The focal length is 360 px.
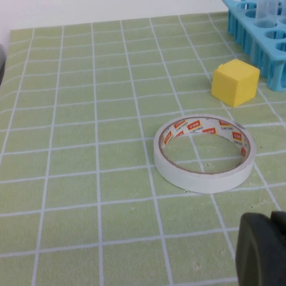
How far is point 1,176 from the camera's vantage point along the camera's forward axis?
1.131ft

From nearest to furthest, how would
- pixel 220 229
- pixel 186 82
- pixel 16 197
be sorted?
pixel 220 229 → pixel 16 197 → pixel 186 82

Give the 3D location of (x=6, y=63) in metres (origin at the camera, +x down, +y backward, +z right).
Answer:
(-0.121, -0.545, -0.207)

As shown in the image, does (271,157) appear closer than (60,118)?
Yes

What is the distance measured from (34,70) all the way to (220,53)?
0.27 meters

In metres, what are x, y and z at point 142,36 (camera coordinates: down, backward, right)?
(-0.172, -0.585, -0.001)

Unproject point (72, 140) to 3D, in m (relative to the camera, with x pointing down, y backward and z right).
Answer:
(-0.003, -0.385, -0.075)

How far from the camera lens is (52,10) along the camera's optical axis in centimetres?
61.9

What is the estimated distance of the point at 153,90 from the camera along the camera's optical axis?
0.46 metres

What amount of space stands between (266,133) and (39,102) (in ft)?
0.88

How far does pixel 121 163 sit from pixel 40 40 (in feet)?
1.11

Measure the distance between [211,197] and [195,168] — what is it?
1.42 inches

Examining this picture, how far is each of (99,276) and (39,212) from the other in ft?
0.27

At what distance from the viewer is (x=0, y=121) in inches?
16.50

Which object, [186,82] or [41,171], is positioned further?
[186,82]

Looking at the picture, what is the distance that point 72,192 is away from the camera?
12.85 inches

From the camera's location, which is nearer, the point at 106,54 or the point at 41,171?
the point at 41,171

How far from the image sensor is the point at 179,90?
456 millimetres

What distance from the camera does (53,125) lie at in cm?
40.7

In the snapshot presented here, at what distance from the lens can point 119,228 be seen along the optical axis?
29.5 cm

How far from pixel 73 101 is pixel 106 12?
25.3cm

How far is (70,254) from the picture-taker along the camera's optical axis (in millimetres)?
276

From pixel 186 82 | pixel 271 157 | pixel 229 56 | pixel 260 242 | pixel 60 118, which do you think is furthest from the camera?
pixel 229 56
